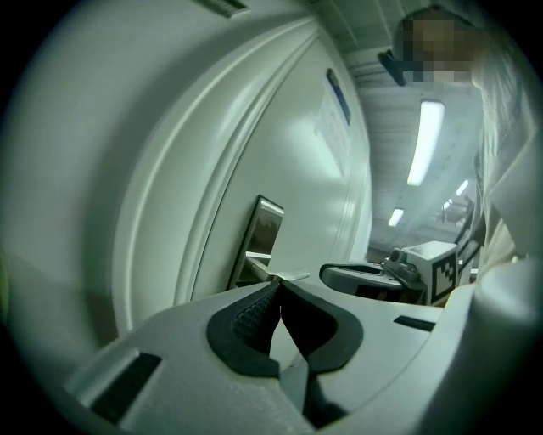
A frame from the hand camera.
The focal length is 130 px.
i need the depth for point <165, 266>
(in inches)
approx. 4.5 inches

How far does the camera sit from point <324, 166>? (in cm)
approx. 38.0 centimetres

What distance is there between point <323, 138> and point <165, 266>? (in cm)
approx. 47.5 centimetres

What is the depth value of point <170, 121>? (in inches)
approx. 3.3 inches

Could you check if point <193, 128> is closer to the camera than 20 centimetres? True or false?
true

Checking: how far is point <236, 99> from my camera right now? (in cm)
approx. 13.5 centimetres

